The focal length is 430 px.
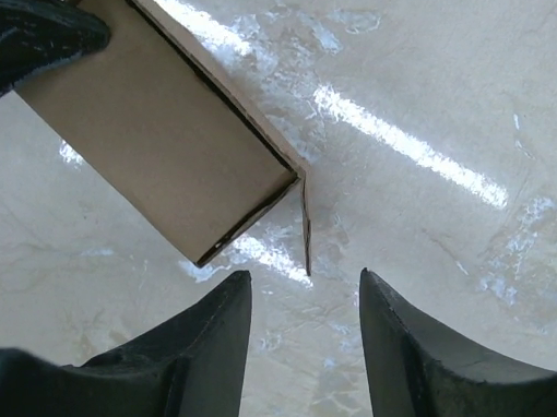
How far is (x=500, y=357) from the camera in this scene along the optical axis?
73 mm

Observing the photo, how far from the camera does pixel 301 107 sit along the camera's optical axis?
27.1 centimetres

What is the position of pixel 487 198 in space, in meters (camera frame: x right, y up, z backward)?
(0.135, 0.007, -0.269)

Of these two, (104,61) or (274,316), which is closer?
(104,61)

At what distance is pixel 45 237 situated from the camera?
0.298 m

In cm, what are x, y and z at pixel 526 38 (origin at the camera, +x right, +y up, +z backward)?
(15.0, 10.3, -25.2)

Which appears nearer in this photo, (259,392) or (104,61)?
(104,61)

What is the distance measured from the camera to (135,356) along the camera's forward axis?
0.077m

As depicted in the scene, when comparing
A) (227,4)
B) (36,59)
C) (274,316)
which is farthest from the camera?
(274,316)

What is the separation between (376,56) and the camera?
262 millimetres

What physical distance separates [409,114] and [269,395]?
216 mm

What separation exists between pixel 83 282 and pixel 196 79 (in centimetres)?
19.3

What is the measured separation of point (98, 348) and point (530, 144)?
12.67 inches

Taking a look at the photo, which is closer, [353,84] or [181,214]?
[181,214]

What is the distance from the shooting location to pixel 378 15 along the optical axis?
0.259 m

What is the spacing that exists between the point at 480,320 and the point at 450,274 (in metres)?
0.040

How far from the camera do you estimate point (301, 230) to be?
0.283 metres

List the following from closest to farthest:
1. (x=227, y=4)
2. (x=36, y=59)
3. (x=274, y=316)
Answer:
(x=36, y=59) < (x=227, y=4) < (x=274, y=316)

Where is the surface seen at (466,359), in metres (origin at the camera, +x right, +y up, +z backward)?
(0.032, -0.026, -0.070)

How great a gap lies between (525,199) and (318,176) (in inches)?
5.32

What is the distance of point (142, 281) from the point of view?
297 mm

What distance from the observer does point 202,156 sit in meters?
0.176

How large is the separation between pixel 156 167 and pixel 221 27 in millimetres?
129
